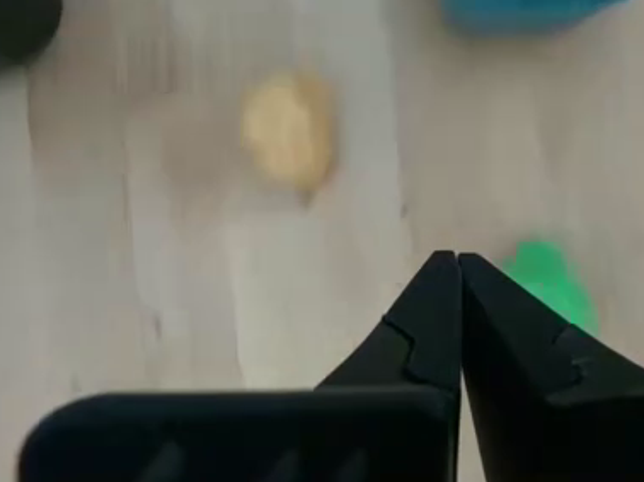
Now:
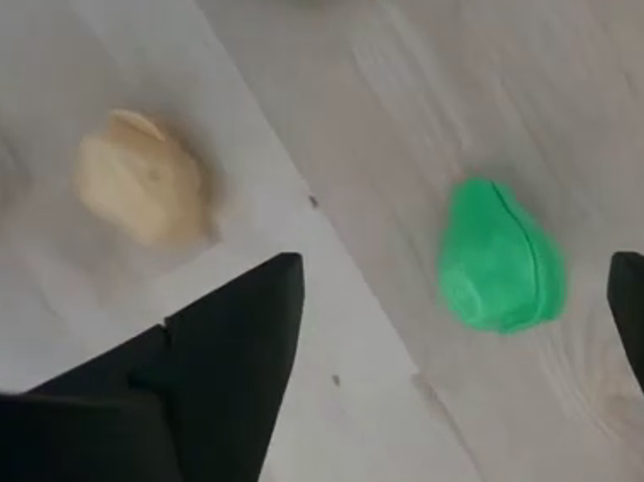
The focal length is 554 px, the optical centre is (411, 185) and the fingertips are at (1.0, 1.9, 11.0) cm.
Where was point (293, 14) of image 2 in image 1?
[451, 66]
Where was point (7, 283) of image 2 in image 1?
[99, 165]
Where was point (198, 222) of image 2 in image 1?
[304, 185]
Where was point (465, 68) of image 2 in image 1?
[559, 161]
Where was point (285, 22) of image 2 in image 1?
[442, 69]
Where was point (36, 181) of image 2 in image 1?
[180, 92]
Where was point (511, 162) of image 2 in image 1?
[567, 240]
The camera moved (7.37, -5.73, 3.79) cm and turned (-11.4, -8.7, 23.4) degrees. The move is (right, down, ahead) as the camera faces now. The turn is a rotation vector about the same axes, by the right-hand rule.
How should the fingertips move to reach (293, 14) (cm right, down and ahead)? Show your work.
Same point in image 1: (451, 66)
Lens distortion: small
Corrected for the turn = (451, 66) rotated by (11.4, 8.7, -23.4) degrees = (462, -81)
Parallax in x = 462 − 293 = 169 px
Pixels from centre = 462 − 411 = 51 px
Depth = (focal length × move right − pixels from centre × move ahead) / parallax = (554 × 7.37 − 51 × 3.79) / 169 = (4082.98 − 193.29) / 169 = 3889.69 / 169 = 23.0 cm
Right of the camera = (x − centre x) × depth / focal length = (293 − 411) × 23.0 / 554 = -4.9 cm
Down from the camera = (y − centre y) × depth / focal length = (14 − 185) × 23.0 / 554 = -7.1 cm
Offset = (right, down, depth) − fingertips = (-4.9, -7.1, 23.0) − (1.0, 1.9, 11.0) = (-5.9, -9.0, 12.0) cm
Between the fingers? no
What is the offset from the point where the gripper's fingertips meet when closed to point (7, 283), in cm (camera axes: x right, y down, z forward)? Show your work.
Same point in image 1: (99, 165)
Lens distortion: small
Corrected for the turn = (99, 165) rotated by (11.4, 8.7, -23.4) degrees = (194, 164)
Parallax in x = 194 − 7 = 187 px
Pixels from centre = 194 − 411 = -217 px
Depth = (focal length × move right − pixels from centre × move ahead) / parallax = (554 × 7.37 − (-217) × 3.79) / 187 = (4082.98 − (-822.43)) / 187 = 4905.41 / 187 = 26.2 cm
Right of the camera ≈ -19.4 cm
Down from the camera ≈ 4.7 cm
Offset = (right, down, depth) − fingertips = (-19.4, 4.7, 26.2) − (1.0, 1.9, 11.0) = (-20.4, 2.8, 15.2) cm
Between the fingers? no
